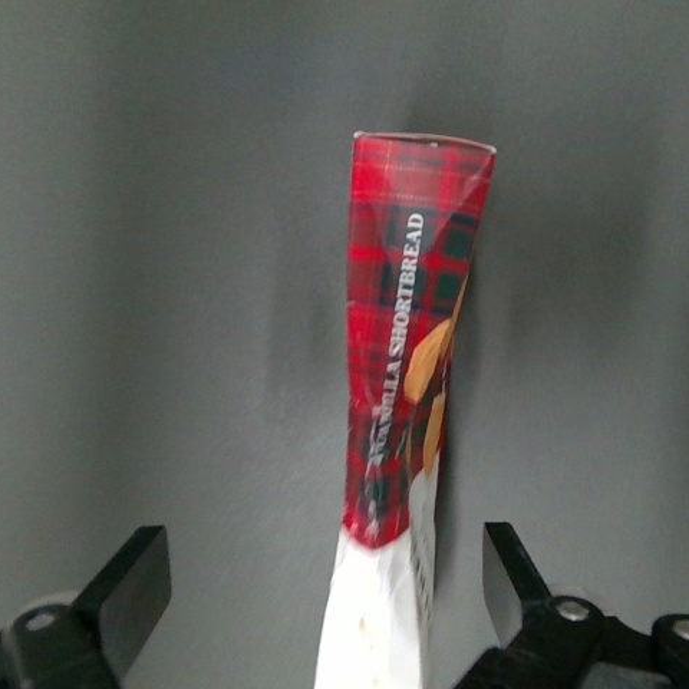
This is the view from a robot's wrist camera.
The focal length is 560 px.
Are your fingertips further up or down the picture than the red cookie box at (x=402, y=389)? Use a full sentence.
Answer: In the picture, the fingertips appear further down.
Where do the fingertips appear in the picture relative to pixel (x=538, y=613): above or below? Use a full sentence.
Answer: In the picture, the fingertips are above pixel (x=538, y=613).
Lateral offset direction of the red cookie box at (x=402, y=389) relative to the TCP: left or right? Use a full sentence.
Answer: To center on the red cookie box at (x=402, y=389), the arm must translate right.
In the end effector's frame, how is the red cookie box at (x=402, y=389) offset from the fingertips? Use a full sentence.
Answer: The hand-frame displacement from the fingertips to the red cookie box at (x=402, y=389) is 24 mm right, 39 mm up and 15 mm forward.
